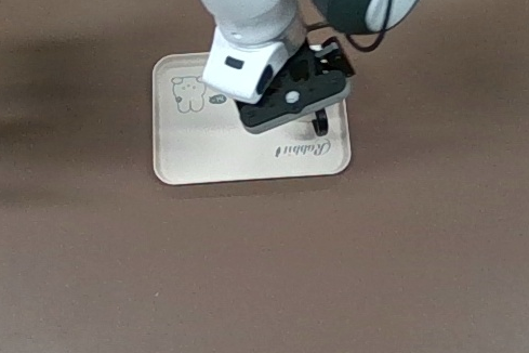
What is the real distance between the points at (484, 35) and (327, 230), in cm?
42.4
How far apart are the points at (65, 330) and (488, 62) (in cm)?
77.8
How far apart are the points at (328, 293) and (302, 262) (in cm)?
5.8
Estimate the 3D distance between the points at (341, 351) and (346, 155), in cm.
29.1
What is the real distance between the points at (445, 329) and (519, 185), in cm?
25.1
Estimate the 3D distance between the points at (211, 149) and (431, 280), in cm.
38.4
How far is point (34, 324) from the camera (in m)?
1.034
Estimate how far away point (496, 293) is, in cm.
103.1
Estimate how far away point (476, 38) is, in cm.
117.9
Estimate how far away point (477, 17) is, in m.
1.190
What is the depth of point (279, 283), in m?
1.045
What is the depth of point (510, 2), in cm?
120.5
